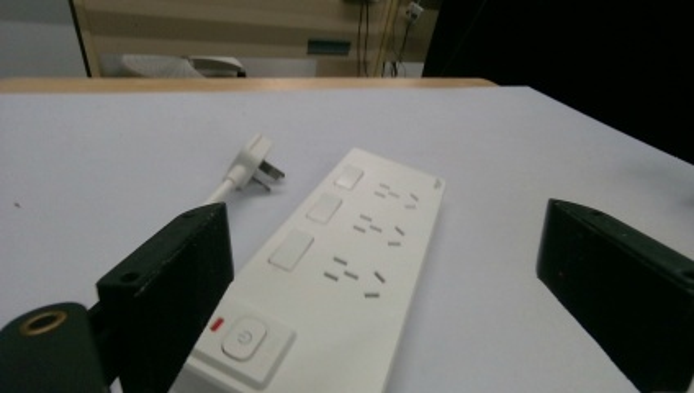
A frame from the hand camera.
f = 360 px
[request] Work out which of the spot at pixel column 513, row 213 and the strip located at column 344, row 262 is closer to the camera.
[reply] The strip located at column 344, row 262
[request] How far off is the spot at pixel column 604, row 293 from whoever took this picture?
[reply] Around 0.076 metres
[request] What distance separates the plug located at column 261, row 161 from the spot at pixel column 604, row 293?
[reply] Around 0.217 metres
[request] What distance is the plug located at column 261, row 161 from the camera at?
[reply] Around 0.254 metres
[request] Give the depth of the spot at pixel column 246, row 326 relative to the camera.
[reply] Around 0.151 metres
